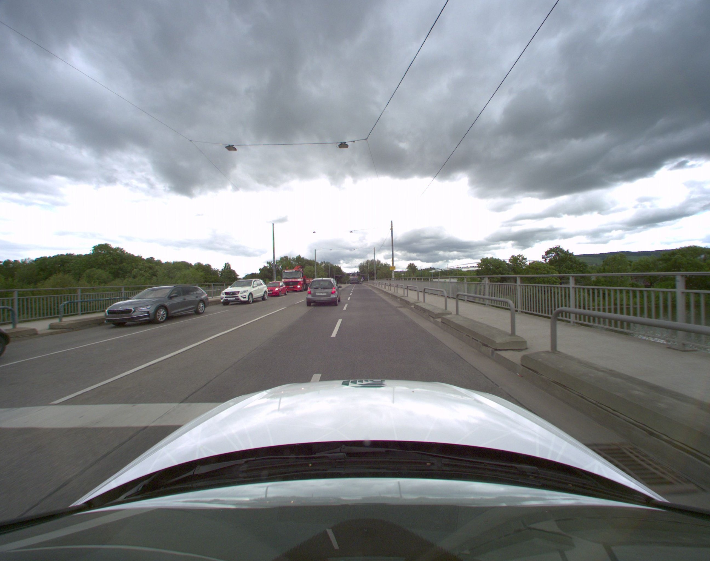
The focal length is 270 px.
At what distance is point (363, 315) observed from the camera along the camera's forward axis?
11101mm

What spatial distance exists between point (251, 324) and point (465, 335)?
695 centimetres

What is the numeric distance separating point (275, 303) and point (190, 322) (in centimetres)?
788

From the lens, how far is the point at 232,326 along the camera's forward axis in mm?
9052

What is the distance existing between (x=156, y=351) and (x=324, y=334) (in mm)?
3905

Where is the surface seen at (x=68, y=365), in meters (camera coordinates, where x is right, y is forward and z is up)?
(-5.68, 5.17, -1.67)

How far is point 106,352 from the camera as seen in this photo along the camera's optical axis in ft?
20.0

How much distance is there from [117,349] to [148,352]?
4.35ft

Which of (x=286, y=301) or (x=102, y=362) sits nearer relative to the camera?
(x=102, y=362)

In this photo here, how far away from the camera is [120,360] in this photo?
5423 millimetres

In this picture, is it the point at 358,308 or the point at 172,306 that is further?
the point at 358,308

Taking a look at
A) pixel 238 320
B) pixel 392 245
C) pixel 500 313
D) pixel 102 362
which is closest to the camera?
pixel 102 362

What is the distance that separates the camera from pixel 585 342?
210 inches

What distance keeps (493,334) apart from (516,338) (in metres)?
0.46

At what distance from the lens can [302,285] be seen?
35.2m

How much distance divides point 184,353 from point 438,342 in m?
5.69

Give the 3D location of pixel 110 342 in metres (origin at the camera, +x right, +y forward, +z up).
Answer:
(-6.70, 7.14, -1.68)

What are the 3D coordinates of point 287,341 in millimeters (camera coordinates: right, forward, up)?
(-1819, 6660, -1541)

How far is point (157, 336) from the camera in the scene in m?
7.98

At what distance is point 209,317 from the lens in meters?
11.8

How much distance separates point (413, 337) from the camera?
6.98 meters

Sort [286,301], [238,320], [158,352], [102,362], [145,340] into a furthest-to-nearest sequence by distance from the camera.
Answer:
1. [286,301]
2. [238,320]
3. [145,340]
4. [158,352]
5. [102,362]

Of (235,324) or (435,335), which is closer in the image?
(435,335)
